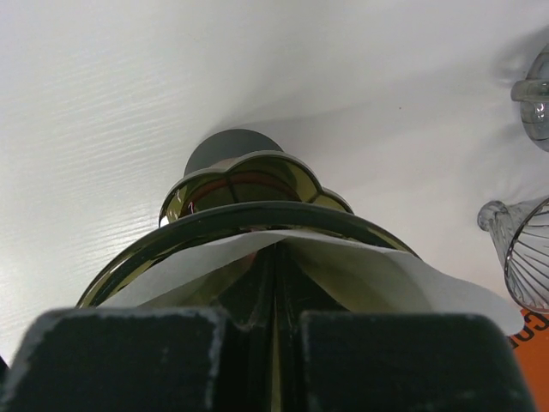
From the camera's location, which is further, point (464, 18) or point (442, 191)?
point (442, 191)

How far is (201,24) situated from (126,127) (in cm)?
9.5

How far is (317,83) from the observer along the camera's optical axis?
10.51 inches

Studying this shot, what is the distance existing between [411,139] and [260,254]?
22.8 cm

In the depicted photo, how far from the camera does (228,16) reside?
0.24 m

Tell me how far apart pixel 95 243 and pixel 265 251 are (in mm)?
225

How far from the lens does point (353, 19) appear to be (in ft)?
0.83

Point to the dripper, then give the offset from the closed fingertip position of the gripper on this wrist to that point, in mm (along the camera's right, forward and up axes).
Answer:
[214,224], offset (-20, -38, 11)

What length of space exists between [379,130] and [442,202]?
9.7cm

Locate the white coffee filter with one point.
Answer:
(377, 275)

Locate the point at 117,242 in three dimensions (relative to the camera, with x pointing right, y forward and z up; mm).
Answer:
(-138, 287, -30)

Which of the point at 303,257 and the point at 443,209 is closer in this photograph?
the point at 303,257

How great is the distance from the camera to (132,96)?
0.824 ft

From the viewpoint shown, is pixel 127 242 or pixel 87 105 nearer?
pixel 87 105

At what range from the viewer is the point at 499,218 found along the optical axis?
11.51 inches

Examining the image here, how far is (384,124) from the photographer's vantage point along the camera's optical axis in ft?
0.94

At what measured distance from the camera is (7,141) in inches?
9.83

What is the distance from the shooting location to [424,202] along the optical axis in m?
0.32

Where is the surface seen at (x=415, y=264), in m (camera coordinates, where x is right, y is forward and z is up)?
(0.041, 0.101, -0.017)

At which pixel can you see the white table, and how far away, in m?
(103, 103), 0.250 m
